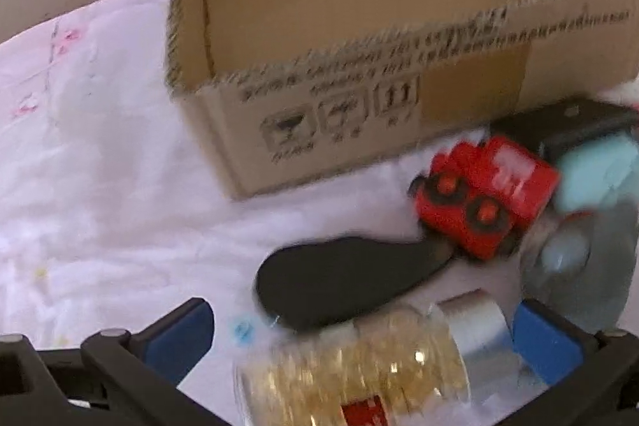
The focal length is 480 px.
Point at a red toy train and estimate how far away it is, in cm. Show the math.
Position in the image: (483, 192)
Edge pixels: (432, 159), (530, 223)
Apparent size = sqrt((530 - 432)^2 + (223 - 159)^2) = 117 px
Physical size: about 5.0 cm
Depth = focal length * physical size / apparent size = 480 * 5.0 / 117 = 20.5 cm
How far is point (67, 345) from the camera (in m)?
0.184
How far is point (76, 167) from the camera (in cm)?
24.1
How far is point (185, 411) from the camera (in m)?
0.067
